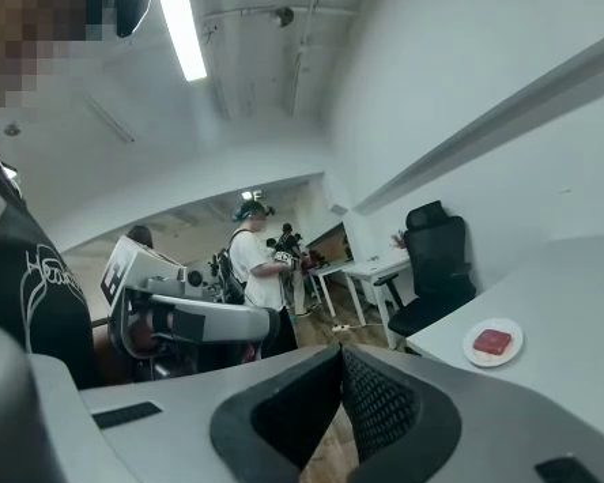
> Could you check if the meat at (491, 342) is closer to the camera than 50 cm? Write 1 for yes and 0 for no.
1
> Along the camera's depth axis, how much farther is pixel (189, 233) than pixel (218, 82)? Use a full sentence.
Pixel (189, 233) sits deeper in the scene than pixel (218, 82), by 303 cm.
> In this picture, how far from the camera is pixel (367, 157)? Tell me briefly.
From the lens, pixel (367, 157) is about 185 cm away.
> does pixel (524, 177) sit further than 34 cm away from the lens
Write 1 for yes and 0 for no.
1
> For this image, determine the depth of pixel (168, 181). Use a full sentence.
From the viewpoint of this photo, pixel (168, 181) is 249 cm away.
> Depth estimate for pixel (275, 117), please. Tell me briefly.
The z-distance from the camera to pixel (275, 117) is 269 cm.
